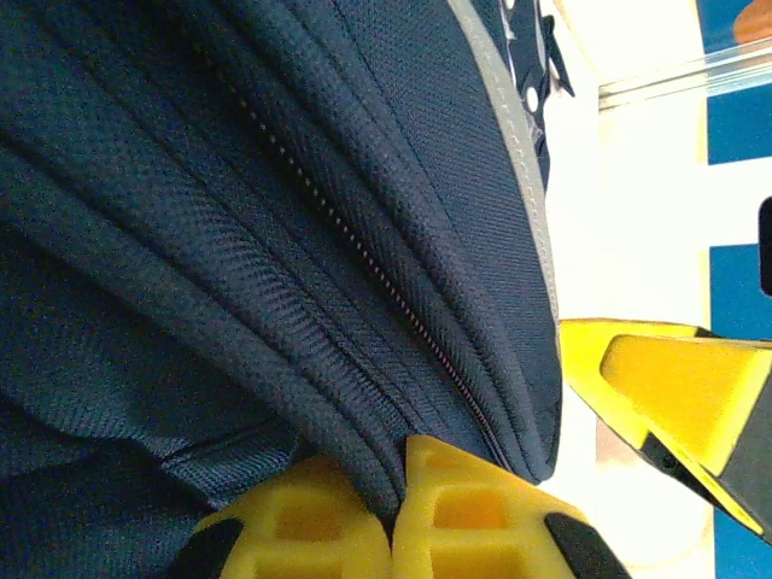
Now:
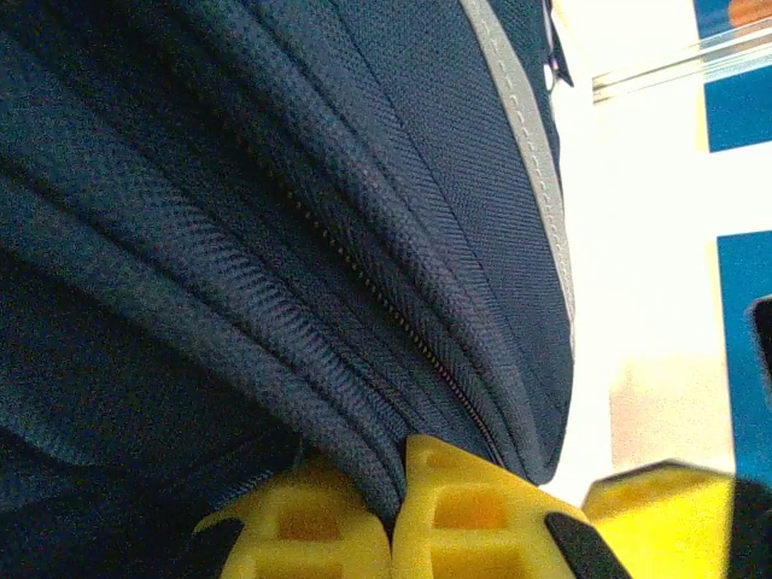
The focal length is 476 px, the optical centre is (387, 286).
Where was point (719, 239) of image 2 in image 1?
[712, 249]
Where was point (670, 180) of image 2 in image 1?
[668, 190]
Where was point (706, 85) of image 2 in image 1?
[708, 99]
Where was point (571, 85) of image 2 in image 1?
[571, 94]
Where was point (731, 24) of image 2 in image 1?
[735, 41]
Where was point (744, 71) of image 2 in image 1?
[746, 88]
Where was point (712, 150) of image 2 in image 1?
[710, 163]
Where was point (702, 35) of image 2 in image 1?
[707, 50]
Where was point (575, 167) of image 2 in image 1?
[576, 173]
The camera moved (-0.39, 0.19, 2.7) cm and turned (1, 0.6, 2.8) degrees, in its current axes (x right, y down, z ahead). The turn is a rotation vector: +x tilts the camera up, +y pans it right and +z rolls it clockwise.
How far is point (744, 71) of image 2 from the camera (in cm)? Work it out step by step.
Same point in image 1: (746, 88)
Lens distortion: small
With the camera's turn undone = (746, 88) rotated by (-1, -0.6, -2.8) degrees = (726, 82)
Disparity in x = 726 - 744 = -18 px
Pixels from centre = 726 - 387 = 339 px
Depth = (focal length × move right - pixels from centre × move ahead) / disparity = (476 × (-0.39) - 339 × 2.7) / (-18) = (-185.64 - 915.3) / (-18) = -1100.94 / (-18) = 61.2 cm
